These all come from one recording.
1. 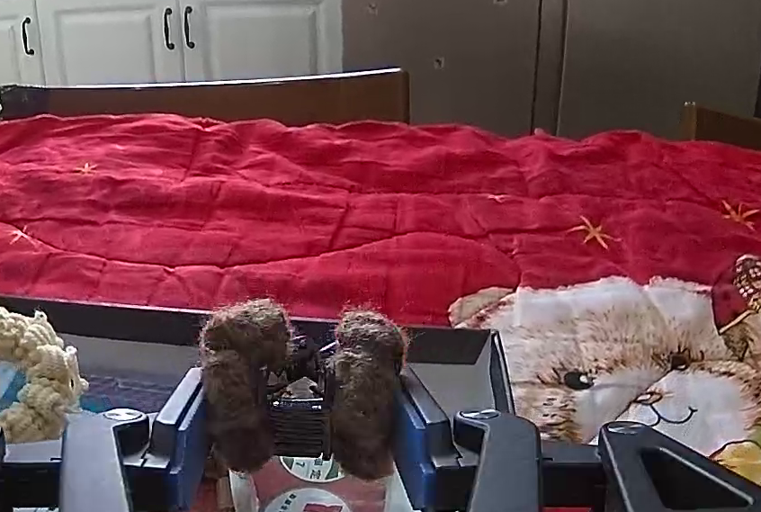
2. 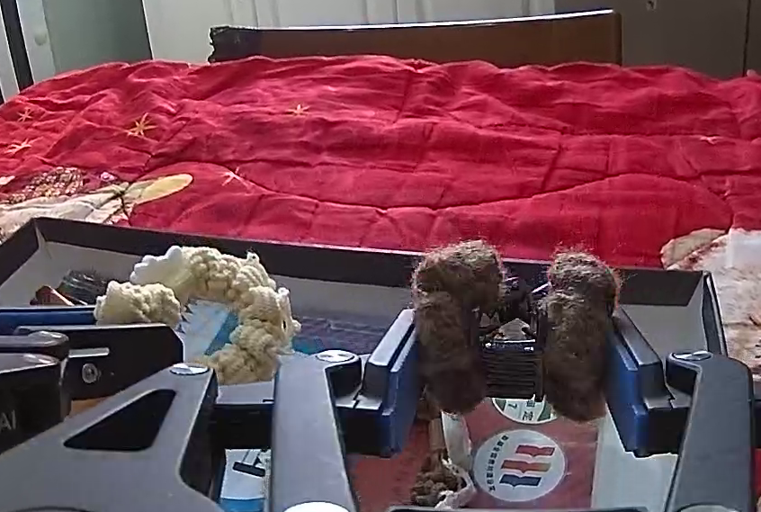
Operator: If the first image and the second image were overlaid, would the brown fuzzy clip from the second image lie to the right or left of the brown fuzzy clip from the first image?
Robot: right
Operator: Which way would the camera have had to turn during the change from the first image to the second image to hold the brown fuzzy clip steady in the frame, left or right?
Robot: right
